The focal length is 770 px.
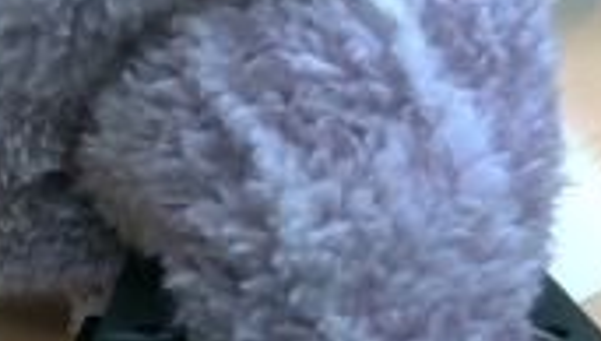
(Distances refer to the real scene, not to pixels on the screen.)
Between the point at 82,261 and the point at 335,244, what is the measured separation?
41mm

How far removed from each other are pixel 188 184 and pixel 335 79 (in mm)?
17

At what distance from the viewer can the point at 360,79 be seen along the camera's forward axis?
7.2 centimetres

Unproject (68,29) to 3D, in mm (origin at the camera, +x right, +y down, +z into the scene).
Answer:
(-23, -14, 75)

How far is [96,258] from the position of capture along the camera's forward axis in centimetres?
9.5

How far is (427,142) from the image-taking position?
0.237ft

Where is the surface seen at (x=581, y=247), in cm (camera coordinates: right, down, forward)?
(6.1, 1.7, 17.0)

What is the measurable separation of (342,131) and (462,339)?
0.073 feet

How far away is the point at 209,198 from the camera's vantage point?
0.241ft

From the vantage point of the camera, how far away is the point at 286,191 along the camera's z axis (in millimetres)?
70

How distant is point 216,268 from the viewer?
2.87 inches

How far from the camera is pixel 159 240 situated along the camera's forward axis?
0.078m

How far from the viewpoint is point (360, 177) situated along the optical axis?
0.071 m
